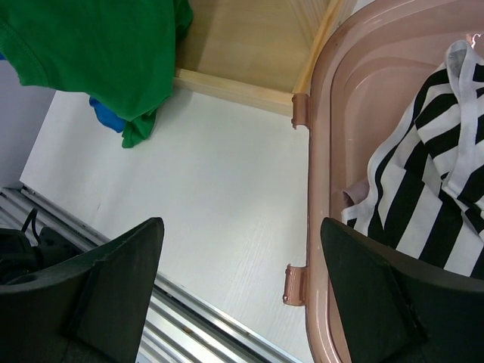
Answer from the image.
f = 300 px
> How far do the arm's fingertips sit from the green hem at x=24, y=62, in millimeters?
Distance is 316 mm.
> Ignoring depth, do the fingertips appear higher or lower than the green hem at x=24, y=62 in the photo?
In the photo, the fingertips appear lower than the green hem at x=24, y=62.
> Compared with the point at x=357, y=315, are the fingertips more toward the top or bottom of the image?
The fingertips are closer to the top edge than the point at x=357, y=315.
